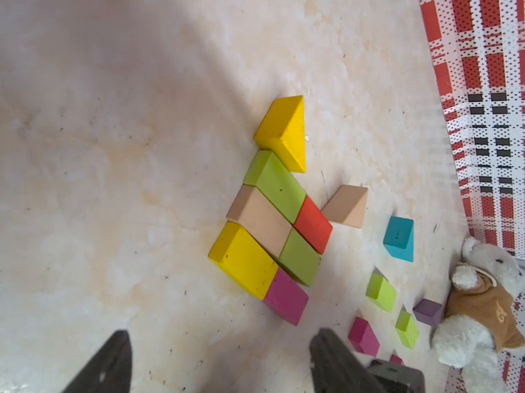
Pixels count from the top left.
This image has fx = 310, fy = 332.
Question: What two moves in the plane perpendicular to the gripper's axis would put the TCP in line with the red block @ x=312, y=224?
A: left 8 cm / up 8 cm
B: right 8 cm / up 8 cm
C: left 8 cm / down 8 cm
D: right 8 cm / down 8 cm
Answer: D

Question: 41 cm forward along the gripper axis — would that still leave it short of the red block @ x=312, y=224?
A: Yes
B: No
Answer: B

